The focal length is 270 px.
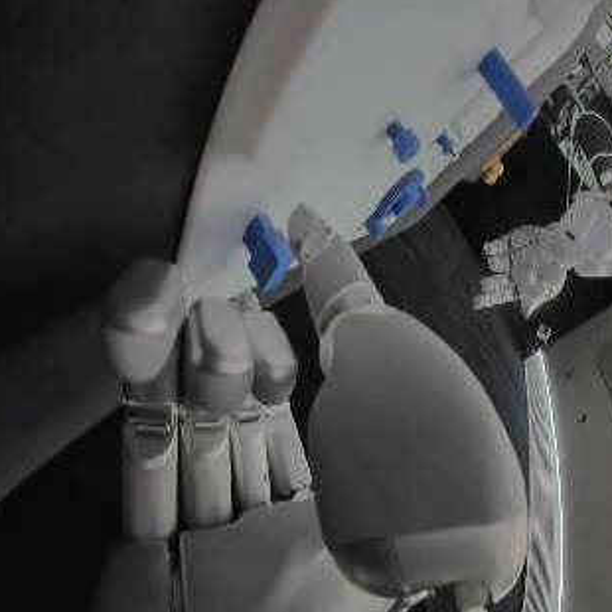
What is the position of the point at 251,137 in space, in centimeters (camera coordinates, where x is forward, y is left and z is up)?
(7.5, 1.7, 4.2)

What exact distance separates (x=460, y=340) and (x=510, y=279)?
3.928 feet

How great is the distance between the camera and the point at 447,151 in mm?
217

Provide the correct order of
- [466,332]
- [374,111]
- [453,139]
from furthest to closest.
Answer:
[466,332]
[453,139]
[374,111]

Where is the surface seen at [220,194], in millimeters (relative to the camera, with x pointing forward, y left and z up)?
(102, 34, 36)

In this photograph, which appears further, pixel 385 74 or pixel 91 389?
pixel 91 389

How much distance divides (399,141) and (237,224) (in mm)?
85

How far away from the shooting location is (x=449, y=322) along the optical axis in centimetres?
137.1

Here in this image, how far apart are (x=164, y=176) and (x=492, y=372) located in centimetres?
198.6

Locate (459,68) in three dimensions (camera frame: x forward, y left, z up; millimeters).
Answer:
(107, -78, 102)

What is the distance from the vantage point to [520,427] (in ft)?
4.964

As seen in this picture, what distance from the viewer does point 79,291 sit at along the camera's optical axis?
3.35 inches

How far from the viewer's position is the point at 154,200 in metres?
0.088

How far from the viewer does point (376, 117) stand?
0.106 metres

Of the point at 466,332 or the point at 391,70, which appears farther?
the point at 466,332

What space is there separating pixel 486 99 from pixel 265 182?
0.712 feet

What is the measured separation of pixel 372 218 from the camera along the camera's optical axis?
288 mm

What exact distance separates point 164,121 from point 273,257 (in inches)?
2.78

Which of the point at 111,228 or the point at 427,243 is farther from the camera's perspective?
the point at 427,243

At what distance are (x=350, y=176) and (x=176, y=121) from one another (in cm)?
12.4

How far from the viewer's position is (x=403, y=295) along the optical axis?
46.43 inches

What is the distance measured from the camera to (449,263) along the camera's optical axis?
1.733 m

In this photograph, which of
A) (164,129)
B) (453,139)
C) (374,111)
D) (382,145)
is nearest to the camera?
(164,129)
